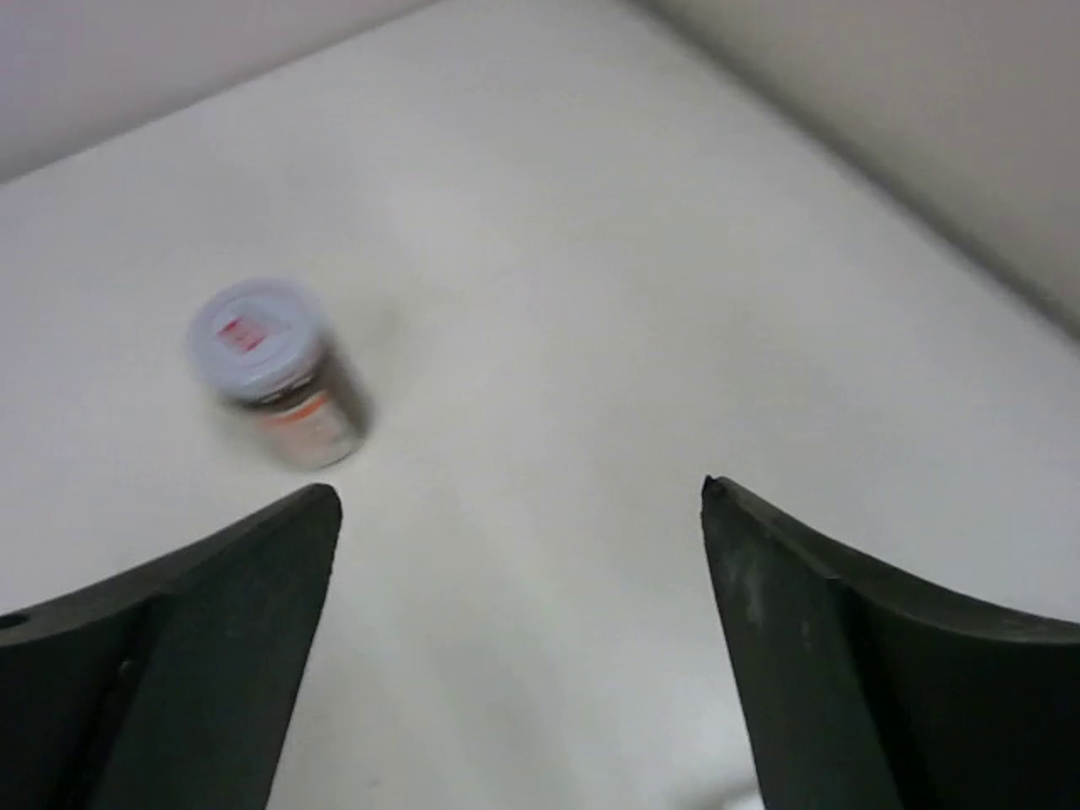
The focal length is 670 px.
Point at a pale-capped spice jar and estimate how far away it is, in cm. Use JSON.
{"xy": [260, 345], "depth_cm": 29.8}
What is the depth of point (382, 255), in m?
0.45
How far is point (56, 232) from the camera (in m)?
0.48
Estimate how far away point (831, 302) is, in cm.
40.5
